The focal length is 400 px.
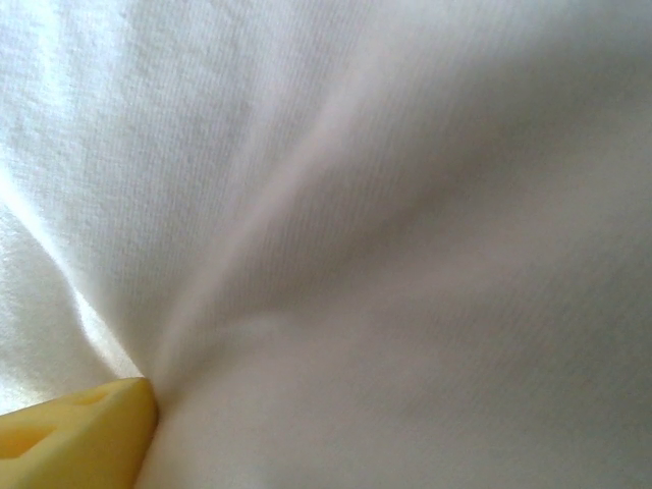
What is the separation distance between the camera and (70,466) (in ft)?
0.209

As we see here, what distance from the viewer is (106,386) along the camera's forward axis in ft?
0.280

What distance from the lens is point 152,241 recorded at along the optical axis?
93mm

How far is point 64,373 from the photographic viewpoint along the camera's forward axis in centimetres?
10.9

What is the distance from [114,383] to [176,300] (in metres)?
0.022

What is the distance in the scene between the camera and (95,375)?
10.8 cm

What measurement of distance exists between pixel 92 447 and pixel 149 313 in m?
0.034

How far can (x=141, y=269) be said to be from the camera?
3.73 inches

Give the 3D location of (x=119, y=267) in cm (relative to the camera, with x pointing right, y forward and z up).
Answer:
(-5.0, 9.5, -0.6)

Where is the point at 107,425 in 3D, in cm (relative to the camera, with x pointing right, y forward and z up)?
(-4.2, 7.4, -3.4)

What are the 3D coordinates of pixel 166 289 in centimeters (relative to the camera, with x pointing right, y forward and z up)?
(-3.9, 9.6, -1.1)

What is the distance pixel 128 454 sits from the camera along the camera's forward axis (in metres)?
0.081

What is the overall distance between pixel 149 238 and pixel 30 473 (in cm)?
5.0

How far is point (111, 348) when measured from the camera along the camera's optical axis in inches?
4.15

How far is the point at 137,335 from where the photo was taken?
0.326ft
